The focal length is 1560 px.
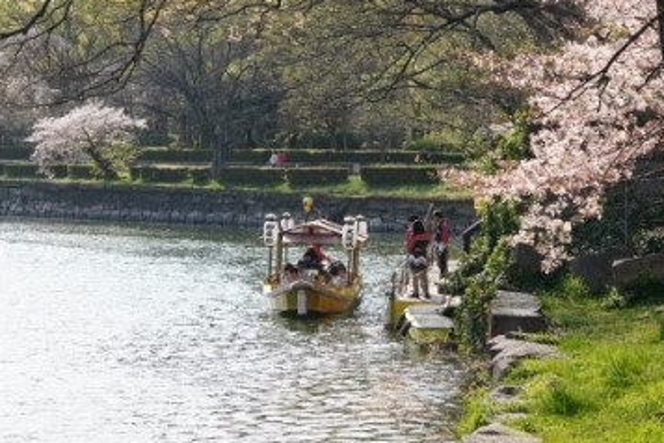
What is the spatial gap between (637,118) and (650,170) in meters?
4.11

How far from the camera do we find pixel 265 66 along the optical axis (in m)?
68.2

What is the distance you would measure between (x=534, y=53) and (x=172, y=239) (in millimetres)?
34266

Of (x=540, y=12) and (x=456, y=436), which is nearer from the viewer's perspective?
(x=456, y=436)

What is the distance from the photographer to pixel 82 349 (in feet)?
86.1

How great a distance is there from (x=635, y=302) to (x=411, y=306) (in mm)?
7501

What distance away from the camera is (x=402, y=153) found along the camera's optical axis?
79.1 metres

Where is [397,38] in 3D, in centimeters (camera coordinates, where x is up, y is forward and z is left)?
(330, 2813, -117)

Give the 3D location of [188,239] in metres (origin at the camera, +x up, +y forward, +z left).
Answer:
(-0.66, 58.25, 5.33)

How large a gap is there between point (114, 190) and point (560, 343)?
191 ft

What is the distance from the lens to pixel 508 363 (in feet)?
57.0

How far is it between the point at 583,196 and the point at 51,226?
149 ft

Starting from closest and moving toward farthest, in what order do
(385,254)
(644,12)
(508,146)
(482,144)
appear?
(644,12), (508,146), (482,144), (385,254)

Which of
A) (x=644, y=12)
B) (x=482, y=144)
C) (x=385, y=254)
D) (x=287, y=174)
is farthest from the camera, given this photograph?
(x=287, y=174)

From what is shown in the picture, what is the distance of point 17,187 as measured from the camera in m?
79.0

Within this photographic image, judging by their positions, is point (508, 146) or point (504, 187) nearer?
point (504, 187)

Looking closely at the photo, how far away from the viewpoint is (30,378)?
22.6 m

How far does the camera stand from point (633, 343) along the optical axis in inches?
673

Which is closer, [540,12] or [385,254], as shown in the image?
[540,12]

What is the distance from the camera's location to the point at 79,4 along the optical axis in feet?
216

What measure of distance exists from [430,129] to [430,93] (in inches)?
783

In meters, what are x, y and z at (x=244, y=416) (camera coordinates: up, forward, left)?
(-2.33, 18.85, 1.05)

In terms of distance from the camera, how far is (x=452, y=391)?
19688 mm
